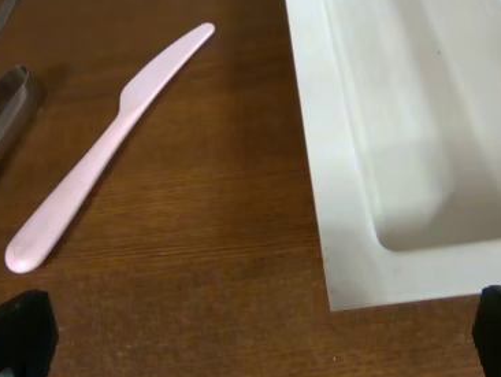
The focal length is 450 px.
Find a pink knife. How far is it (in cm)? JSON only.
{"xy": [28, 250], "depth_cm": 21.4}
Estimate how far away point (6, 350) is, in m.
0.08
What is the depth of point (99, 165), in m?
0.23
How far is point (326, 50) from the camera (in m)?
0.19
